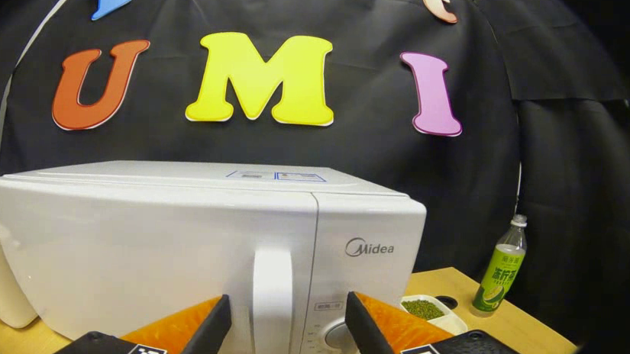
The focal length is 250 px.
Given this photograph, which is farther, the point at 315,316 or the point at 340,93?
the point at 340,93

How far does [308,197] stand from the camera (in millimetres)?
128

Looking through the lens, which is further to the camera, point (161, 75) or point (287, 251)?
point (161, 75)

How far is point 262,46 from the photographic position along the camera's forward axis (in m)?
0.507

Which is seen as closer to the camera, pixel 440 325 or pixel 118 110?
pixel 440 325

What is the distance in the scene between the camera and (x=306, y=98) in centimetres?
52.4

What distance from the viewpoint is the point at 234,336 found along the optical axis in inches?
4.85

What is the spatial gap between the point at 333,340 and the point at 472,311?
343 mm

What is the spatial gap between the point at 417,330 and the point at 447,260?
0.633m

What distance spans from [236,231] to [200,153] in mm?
419

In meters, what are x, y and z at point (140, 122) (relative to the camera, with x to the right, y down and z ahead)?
(-0.386, -0.149, 0.434)

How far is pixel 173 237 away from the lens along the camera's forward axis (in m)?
0.110

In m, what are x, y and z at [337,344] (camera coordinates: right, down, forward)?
(0.019, 0.134, 0.135)

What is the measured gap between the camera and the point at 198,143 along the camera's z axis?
47.2 centimetres

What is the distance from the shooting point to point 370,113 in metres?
0.548

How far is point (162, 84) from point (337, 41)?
445 millimetres

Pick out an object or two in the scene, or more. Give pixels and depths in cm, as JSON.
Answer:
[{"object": "white microwave", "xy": [150, 259], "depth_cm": 10.8}]

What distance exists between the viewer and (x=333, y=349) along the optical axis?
0.444 feet
